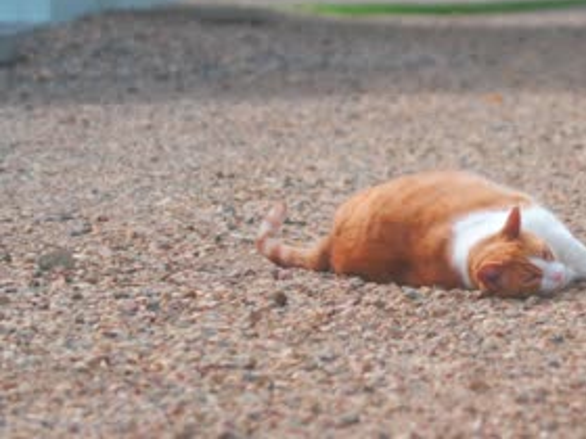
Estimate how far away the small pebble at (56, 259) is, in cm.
543.0
